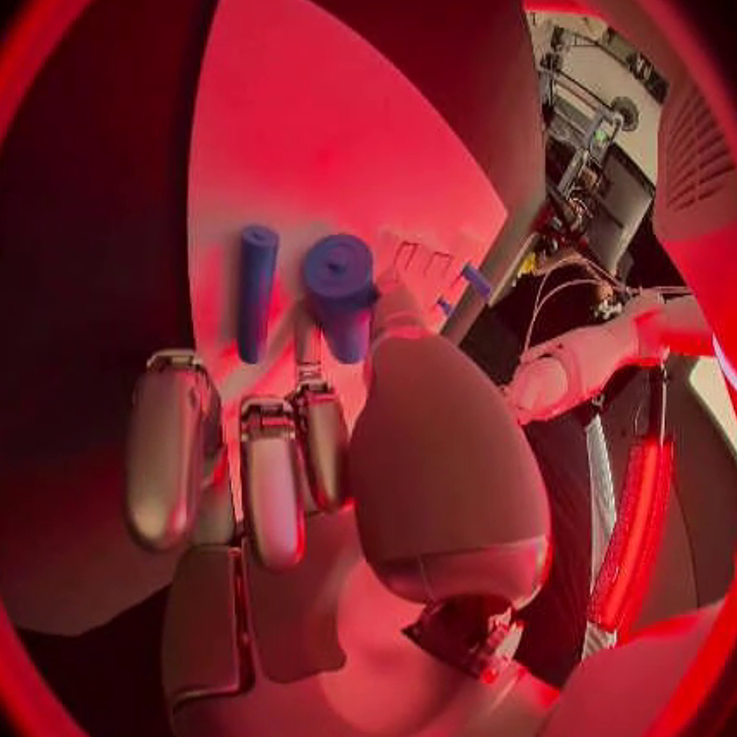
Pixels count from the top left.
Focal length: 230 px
What's the camera depth reading for pixel column 302, row 264? I need it in cm. Round it. 11 cm
Depth estimate for pixel column 354, row 239, please. I need it in cm. Round it. 11 cm
Judge whether pixel column 401, row 114 lies more than 4.2 cm away from the camera. Write 1 for yes and 0 for no. 1
What distance is pixel column 422, row 230 from the camera at? I need it in cm. Round it. 17 cm
How much farther into the scene does pixel column 454, row 275 lie than pixel column 282, row 335? I need it in cm. Round it. 14 cm
distance from camera to pixel column 440, row 314? I need it in cm. Round it. 33 cm
